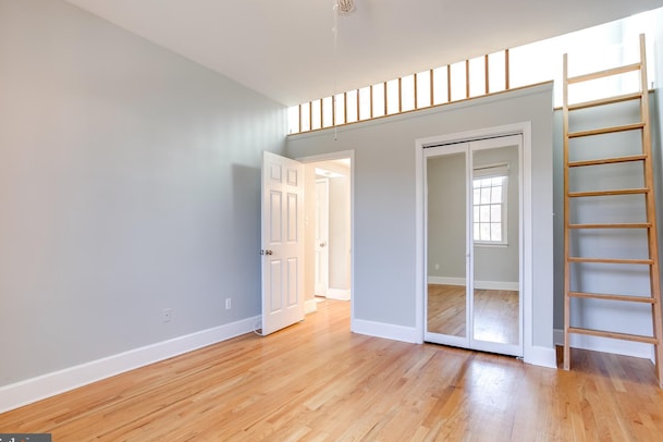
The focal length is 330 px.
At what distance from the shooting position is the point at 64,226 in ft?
7.67

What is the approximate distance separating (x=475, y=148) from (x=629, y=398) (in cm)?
227

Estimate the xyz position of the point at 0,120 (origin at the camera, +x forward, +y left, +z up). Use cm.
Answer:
(208, 213, 65)

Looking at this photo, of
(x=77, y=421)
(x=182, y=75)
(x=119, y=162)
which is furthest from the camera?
(x=182, y=75)

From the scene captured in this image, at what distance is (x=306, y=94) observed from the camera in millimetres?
4034

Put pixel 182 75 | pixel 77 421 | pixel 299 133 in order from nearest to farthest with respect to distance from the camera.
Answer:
pixel 77 421, pixel 182 75, pixel 299 133

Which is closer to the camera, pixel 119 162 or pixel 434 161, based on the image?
pixel 119 162

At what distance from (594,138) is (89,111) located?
4480 millimetres

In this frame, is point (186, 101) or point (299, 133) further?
point (299, 133)

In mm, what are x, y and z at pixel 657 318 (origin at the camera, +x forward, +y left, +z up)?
(2568, -2495, -749)

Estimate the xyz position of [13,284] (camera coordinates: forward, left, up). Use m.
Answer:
(2.11, 2.09, -0.42)

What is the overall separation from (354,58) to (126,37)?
1980mm

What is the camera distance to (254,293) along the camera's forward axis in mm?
3857

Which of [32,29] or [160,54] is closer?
[32,29]

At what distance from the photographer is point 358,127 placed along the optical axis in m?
3.87

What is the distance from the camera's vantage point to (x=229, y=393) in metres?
2.33

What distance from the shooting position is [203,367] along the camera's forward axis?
2783 mm

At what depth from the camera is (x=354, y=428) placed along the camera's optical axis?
1937 mm

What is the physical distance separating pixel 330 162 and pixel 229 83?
2.02m

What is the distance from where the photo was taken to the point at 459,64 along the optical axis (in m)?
3.45

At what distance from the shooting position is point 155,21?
2.63 meters

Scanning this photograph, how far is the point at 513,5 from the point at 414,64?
99cm

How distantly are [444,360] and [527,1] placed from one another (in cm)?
293
